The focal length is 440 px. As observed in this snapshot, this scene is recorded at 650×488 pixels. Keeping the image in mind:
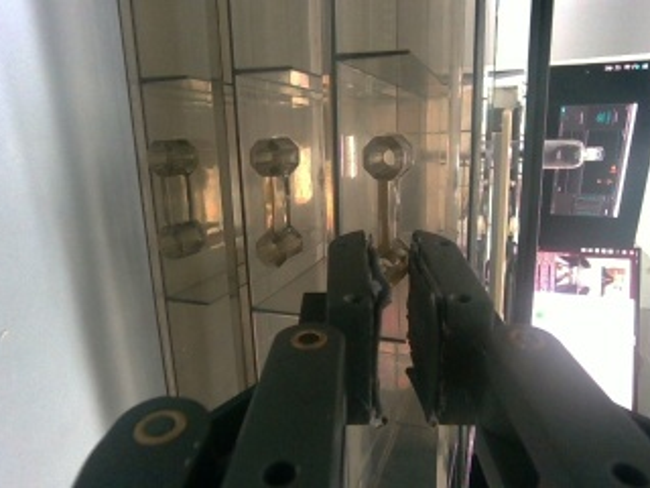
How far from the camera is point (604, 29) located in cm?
134.9

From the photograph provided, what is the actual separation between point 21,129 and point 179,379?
93 mm

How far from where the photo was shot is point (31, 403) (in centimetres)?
12.1

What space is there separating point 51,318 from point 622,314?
2066 millimetres

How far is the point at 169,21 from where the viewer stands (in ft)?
0.424

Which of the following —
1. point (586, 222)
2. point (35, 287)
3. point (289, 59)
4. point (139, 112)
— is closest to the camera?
point (289, 59)

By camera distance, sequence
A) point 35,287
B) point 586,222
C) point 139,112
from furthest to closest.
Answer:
point 586,222 → point 139,112 → point 35,287

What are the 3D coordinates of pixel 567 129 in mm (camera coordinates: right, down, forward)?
(842, -398, 1477)

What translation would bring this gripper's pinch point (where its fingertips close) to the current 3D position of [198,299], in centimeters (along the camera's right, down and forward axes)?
(-5.7, 1.2, 3.7)

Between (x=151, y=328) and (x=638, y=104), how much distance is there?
173.3 centimetres

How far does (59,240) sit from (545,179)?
1697 millimetres

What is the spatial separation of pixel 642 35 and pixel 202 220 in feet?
5.616

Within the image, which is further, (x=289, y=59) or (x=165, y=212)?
(x=165, y=212)

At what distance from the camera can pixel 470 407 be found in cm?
7.7

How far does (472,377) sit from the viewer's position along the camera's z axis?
75mm

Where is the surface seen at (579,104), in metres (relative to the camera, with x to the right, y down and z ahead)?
(0.866, -0.473, 1.442)

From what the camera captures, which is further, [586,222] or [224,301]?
[586,222]

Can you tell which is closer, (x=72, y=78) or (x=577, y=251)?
(x=72, y=78)

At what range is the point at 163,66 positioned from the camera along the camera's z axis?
133mm

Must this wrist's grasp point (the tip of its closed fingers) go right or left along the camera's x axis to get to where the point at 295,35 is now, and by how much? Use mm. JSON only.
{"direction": "left", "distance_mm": 22}

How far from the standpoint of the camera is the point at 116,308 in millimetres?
144

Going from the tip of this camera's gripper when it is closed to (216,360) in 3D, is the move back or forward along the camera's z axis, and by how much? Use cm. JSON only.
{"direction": "forward", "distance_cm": 3.9}

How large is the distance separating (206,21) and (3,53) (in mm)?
49

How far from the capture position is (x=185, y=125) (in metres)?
0.135

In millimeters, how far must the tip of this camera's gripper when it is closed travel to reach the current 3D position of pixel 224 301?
60

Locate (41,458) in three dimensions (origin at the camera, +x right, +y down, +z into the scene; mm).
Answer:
(-77, 59, 125)

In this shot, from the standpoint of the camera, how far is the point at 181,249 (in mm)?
140
